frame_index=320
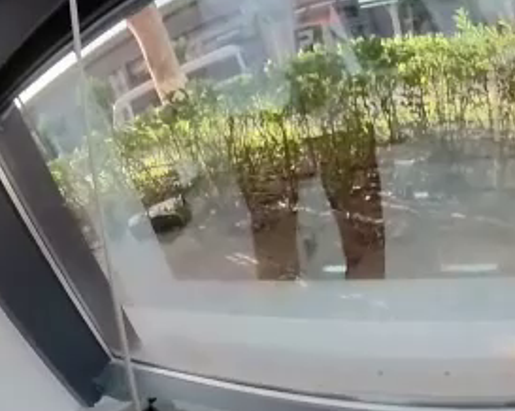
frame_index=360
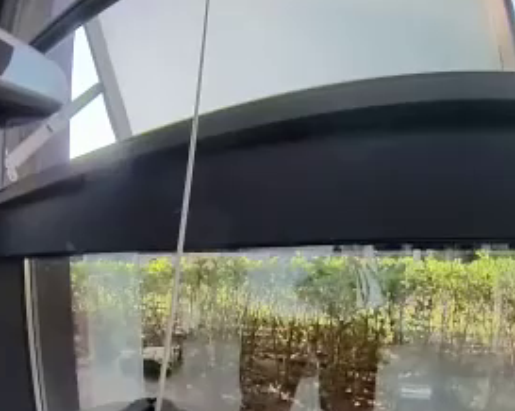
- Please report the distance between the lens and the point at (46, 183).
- Roughly 9.6in.
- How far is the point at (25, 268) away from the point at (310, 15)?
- Roughly 26.7in.
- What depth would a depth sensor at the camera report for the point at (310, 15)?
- Roughly 20.0in.
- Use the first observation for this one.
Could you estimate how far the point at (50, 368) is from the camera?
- Roughly 15.6in.
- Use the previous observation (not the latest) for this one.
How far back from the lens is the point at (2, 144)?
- Roughly 14.4in.
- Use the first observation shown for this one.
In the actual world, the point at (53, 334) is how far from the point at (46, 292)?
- Roughly 3.5in.
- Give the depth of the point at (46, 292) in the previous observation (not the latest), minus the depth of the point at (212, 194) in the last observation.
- 7.9in.
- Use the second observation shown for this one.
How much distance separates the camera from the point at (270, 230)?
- Roughly 7.7in.
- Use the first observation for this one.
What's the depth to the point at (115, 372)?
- Roughly 19.5in.
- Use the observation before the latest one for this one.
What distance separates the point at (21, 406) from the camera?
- Roughly 12.9in.
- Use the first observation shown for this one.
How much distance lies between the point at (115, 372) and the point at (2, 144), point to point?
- Roughly 20.8in.
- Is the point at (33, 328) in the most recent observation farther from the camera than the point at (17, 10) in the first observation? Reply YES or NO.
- YES.
